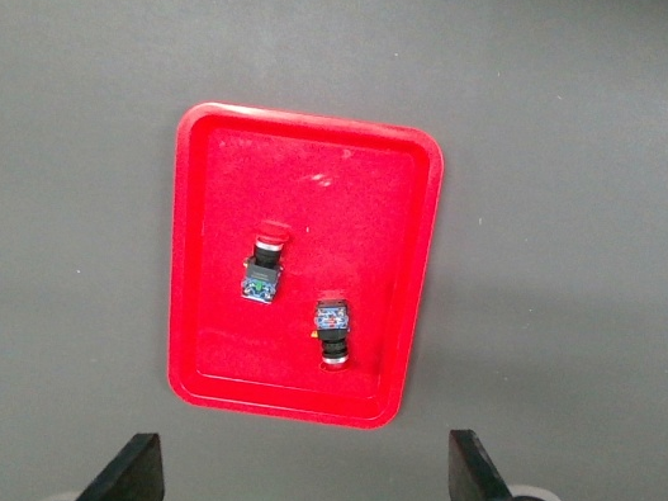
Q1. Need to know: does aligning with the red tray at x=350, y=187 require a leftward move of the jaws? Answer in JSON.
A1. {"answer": false}

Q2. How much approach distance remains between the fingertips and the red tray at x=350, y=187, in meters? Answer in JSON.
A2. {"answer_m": 0.358}

